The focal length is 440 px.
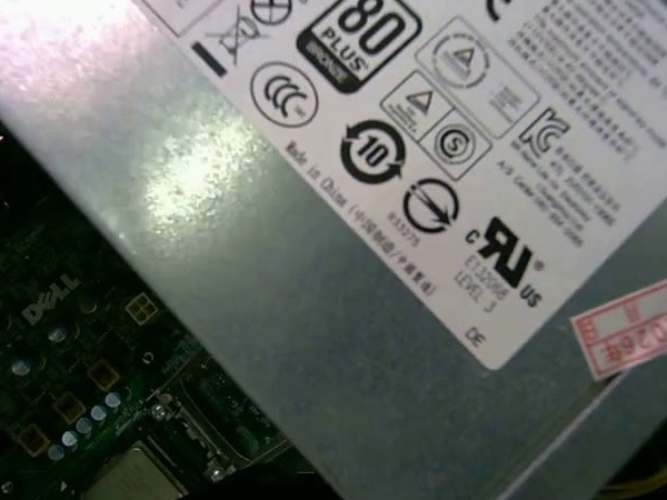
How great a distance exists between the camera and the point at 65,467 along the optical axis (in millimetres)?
175

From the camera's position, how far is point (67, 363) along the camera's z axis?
0.179 meters

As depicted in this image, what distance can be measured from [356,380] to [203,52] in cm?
3.8

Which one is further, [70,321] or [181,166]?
[70,321]

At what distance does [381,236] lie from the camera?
0.046 m

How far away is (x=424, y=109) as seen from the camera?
0.047 metres

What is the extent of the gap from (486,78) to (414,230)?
1.8cm

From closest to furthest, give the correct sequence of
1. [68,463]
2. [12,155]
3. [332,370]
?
[332,370] < [12,155] < [68,463]

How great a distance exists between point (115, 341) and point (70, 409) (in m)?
0.030

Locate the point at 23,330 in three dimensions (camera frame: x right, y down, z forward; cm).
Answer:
(-12.9, 3.4, 18.0)

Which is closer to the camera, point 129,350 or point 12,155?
point 12,155

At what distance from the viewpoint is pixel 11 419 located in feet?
0.577

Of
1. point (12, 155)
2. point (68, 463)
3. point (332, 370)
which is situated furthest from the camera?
point (68, 463)

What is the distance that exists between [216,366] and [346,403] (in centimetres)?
15.1

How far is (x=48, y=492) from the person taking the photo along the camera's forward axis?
173 millimetres

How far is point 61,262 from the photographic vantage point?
0.183 metres

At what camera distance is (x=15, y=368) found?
17.1 centimetres

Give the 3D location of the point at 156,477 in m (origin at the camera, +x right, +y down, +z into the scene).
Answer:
(-0.070, 0.090, 0.171)

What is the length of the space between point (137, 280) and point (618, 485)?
0.184m

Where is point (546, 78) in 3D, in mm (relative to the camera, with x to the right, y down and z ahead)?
(23, -19, 48)

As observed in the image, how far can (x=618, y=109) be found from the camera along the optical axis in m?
0.048

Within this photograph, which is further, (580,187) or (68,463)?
(68,463)

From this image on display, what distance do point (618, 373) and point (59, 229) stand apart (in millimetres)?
203
